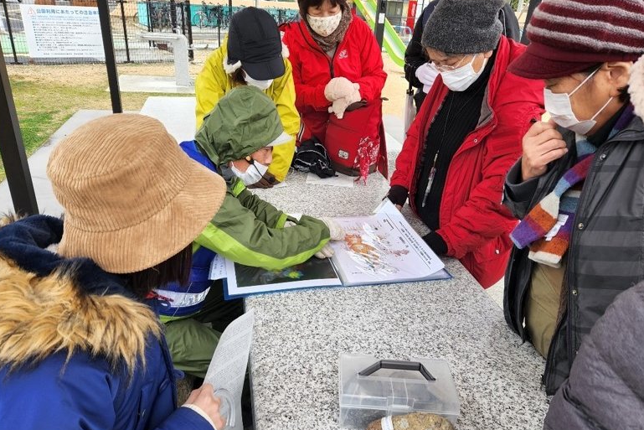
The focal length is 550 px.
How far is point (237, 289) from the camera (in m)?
1.342
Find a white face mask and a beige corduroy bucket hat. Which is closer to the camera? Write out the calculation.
White face mask: pixel (567, 111), depth ≈ 112.3 cm
Beige corduroy bucket hat: pixel (130, 193), depth ≈ 92.2 cm
Comparison: 92.2 < 112.3
Answer: beige corduroy bucket hat
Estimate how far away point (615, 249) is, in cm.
96.6
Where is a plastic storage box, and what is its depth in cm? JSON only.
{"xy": [394, 389], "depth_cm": 99.2}
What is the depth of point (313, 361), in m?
1.130
